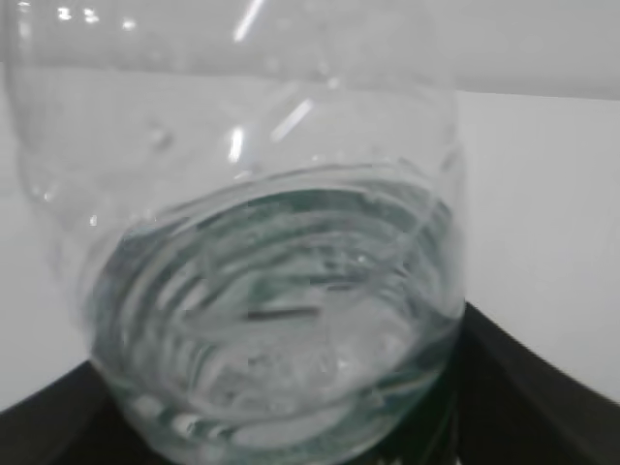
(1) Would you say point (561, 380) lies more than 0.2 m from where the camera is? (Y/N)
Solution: N
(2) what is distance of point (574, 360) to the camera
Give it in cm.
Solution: 15.4 cm
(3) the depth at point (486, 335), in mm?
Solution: 95 mm
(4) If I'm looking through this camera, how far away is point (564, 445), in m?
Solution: 0.063 m
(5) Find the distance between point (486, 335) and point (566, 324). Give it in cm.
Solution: 8.9 cm
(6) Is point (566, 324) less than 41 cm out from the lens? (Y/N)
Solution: Y
